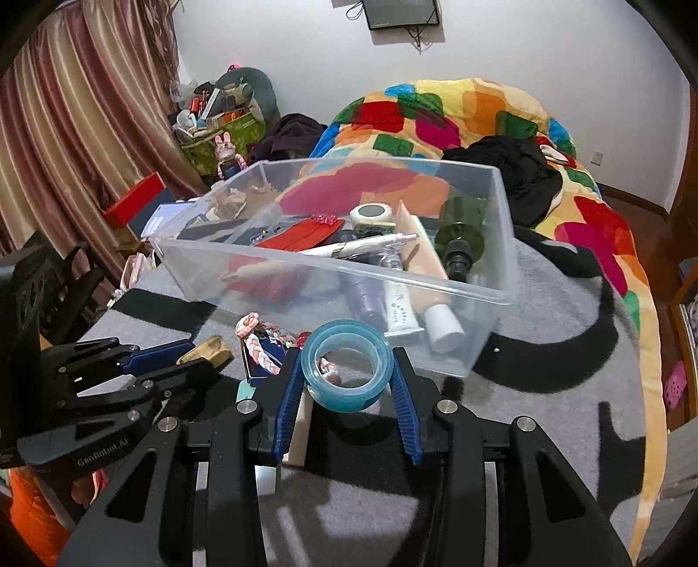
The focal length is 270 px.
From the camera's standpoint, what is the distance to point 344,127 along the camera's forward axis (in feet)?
2.281

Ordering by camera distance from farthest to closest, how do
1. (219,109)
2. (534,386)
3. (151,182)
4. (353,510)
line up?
(219,109) > (151,182) > (534,386) > (353,510)

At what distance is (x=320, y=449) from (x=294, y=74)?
193.1cm

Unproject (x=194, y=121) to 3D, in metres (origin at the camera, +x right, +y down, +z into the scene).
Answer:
(-1.065, -1.198, 1.433)

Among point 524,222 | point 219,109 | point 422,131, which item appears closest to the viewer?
point 524,222

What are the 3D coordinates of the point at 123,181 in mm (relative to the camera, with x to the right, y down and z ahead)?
(-1413, -695, 1191)

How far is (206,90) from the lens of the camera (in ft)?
4.455

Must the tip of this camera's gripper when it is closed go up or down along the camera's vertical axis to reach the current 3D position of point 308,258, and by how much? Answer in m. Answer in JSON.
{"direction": "up", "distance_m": 0.051}

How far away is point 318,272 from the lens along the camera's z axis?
123 millimetres

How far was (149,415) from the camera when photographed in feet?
0.319

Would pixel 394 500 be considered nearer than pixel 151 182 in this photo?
Yes

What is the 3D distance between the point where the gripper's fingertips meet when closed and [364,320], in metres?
0.024

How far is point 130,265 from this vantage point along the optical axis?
0.648 meters

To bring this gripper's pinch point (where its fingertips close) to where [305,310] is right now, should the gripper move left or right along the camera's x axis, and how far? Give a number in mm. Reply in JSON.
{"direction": "left", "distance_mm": 23}

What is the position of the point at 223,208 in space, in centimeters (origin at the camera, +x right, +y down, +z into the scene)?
(-12.2, -8.2, 24.8)

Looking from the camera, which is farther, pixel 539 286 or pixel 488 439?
pixel 539 286

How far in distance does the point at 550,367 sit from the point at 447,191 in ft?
0.548

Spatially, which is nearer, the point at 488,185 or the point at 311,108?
the point at 488,185

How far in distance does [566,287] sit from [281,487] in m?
0.239

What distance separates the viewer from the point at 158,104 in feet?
4.072

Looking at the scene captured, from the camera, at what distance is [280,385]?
3.46 inches

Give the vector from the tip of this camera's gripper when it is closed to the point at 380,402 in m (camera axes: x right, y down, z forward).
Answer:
(0.019, 0.026, 0.010)

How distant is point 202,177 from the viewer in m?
1.693

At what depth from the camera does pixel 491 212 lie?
0.171 m

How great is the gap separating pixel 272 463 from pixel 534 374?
15.4 centimetres

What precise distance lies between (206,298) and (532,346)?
0.857 feet

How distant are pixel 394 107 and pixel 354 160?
60.3 cm
